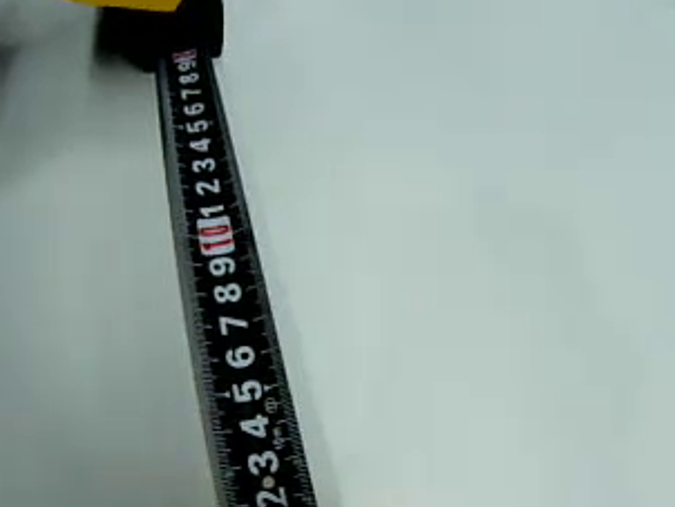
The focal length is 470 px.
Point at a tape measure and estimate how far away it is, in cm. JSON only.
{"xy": [251, 425], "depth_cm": 11.7}
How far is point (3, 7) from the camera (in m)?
0.227
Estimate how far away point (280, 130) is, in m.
0.175
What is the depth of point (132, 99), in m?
0.186
